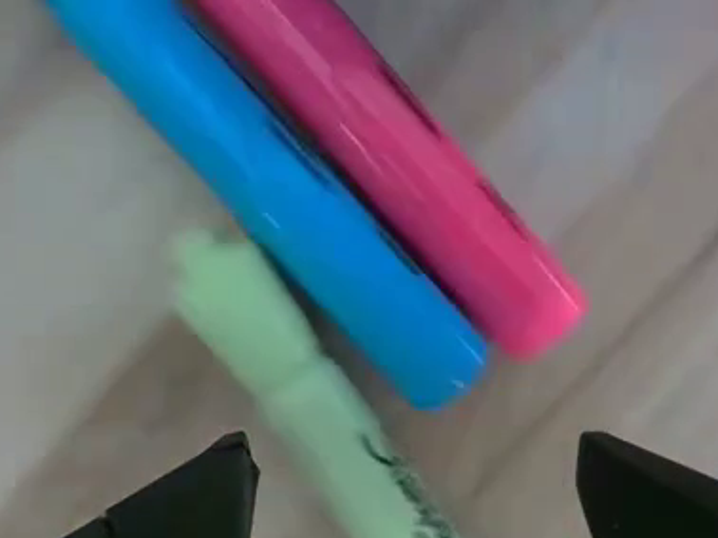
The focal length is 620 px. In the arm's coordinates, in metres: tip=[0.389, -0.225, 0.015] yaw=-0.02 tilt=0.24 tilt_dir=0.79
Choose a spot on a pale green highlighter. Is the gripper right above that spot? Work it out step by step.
Pale green highlighter: pixel (350, 474)
Where the gripper would land: (400, 441)
Error right in the picture ≈ -0.010 m
Error up in the picture ≈ -0.004 m
Picture right, in the arm's axes = (cos(yaw), sin(yaw)) = (cos(-0.02), sin(-0.02)) = (1.000, -0.020)
Picture up, in the arm's axes = (-sin(yaw), cos(yaw)) = (0.020, 1.000)
Move = error right × picture right + error up × picture up = -0.010 × (1.000, -0.020) + (-0.004) × (0.020, 1.000) = (-0.010, -0.004) m
Target = tip + move = (0.389, -0.225) + (-0.010, -0.004) = (0.379, -0.229) m
Length of the move = √((-0.010)² + (-0.004)²) = 0.011 m
Lined up (within 0.02 m)? 0.011 < 0.02, so yes
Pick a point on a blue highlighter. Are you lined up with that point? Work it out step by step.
Blue highlighter: pixel (264, 200)
Where the gripper would land: (400, 441)
Error right in the picture ≈ -0.025 m
Error up in the picture ≈ 0.045 m
Picture right, in the arm's axes = (cos(yaw), sin(yaw)) = (cos(-0.02), sin(-0.02)) = (1.000, -0.020)
Picture up, in the arm's axes = (-sin(yaw), cos(yaw)) = (0.020, 1.000)
Move = error right × picture right + error up × picture up = -0.025 × (1.000, -0.020) + 0.045 × (0.020, 1.000) = (-0.024, 0.045) m
Target = tip + move = (0.389, -0.225) + (-0.024, 0.045) = (0.365, -0.180) m
Length of the move = √((-0.024)² + 0.045²) = 0.051 m
Lined up (within 0.02 m)? 0.051 ≥ 0.02, so no
